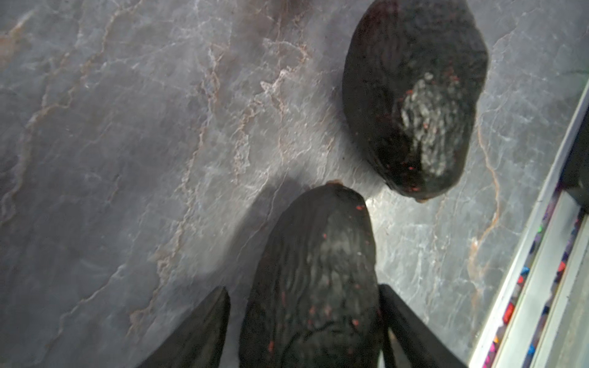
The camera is 11.5 cm above the countertop.
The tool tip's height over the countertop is 1.8 cm.
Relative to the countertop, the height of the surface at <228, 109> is 0.0 cm.
